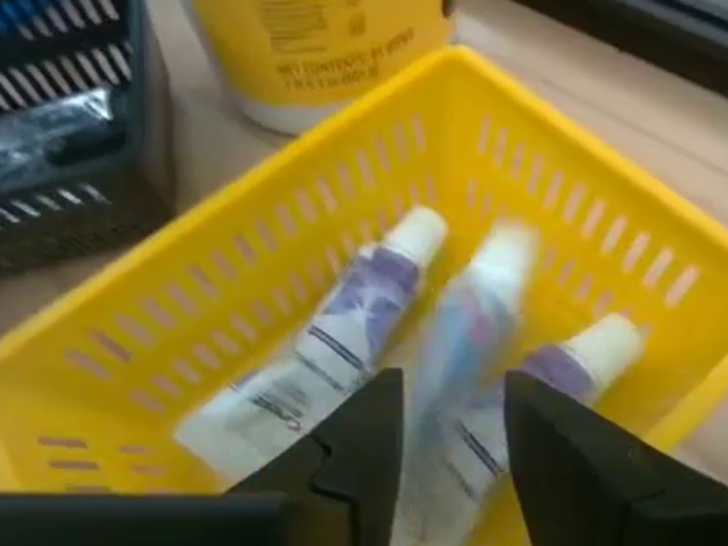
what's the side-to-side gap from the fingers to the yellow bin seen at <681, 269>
5.5 cm to the right
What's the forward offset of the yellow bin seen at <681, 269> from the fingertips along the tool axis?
2.8 cm
